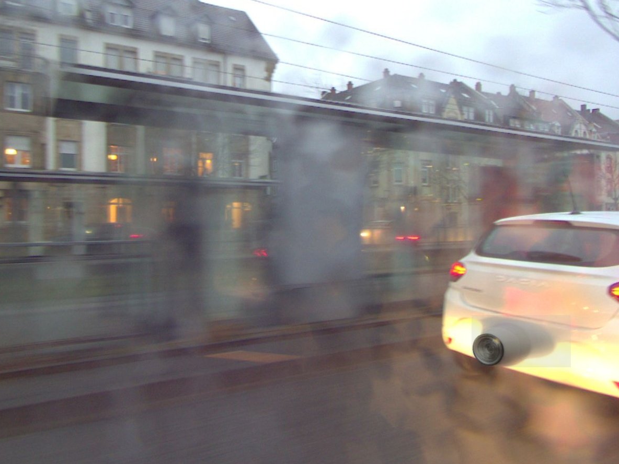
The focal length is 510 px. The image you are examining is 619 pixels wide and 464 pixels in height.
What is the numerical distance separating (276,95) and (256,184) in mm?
953

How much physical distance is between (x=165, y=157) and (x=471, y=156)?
4.61m

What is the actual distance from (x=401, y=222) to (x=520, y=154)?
2899 millimetres

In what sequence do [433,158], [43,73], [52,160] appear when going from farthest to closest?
1. [52,160]
2. [433,158]
3. [43,73]

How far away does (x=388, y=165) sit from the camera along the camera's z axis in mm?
6303

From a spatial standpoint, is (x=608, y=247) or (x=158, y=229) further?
(x=158, y=229)

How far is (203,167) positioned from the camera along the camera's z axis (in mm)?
5408

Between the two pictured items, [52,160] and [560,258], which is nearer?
[560,258]

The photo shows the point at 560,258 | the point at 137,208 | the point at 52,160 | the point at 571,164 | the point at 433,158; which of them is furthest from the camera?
the point at 52,160

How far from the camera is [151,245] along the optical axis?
4775mm

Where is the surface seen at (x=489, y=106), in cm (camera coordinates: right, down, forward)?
(2050, -1408, 6263)

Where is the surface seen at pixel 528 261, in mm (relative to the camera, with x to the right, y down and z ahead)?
(1407, 181, 3610)

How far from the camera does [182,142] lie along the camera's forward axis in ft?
17.6

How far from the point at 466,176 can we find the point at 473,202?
0.92m

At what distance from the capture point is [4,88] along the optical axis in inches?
1200

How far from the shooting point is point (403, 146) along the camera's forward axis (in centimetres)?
675

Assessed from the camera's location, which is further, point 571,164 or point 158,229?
point 571,164

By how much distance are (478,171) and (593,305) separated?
5389mm

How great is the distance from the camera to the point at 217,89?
501cm

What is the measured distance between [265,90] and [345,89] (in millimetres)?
1020

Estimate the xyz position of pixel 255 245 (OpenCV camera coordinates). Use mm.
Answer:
(-675, 162, 6331)

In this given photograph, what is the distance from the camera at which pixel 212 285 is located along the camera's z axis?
554cm

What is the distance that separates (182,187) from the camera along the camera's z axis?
5.41m
